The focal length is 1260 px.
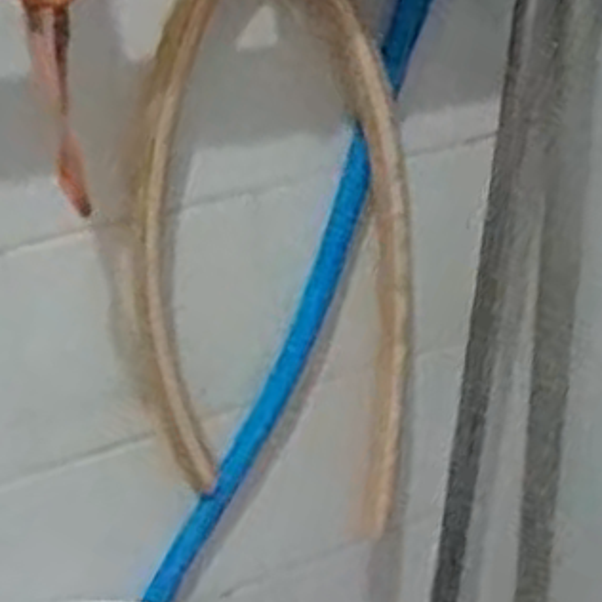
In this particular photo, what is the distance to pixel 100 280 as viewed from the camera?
2.408ft

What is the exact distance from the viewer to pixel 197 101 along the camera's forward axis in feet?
2.345

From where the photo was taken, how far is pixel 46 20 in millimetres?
594

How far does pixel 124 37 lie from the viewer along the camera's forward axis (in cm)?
67.3

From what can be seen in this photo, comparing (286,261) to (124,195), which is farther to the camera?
(286,261)

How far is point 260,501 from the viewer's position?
865 millimetres

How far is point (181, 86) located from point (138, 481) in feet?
0.858

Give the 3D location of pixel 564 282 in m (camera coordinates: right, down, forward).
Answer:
(0.174, -0.012, 0.824)

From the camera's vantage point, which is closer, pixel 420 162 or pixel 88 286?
pixel 88 286

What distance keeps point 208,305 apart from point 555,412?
0.266 meters

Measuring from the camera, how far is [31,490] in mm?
768

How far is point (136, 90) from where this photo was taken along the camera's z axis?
2.263 feet

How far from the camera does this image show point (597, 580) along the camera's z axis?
3.032 ft

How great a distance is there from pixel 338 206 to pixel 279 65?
3.57 inches

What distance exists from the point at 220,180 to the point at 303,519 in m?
0.270

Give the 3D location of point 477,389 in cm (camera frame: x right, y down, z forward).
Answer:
(11.3, 5.7, 80.0)

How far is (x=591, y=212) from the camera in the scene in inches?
31.79

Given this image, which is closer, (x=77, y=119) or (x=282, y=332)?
(x=77, y=119)

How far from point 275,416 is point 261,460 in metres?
0.057

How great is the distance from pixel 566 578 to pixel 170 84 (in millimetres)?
495

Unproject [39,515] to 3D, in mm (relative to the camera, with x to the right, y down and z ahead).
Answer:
(-161, 132, 776)
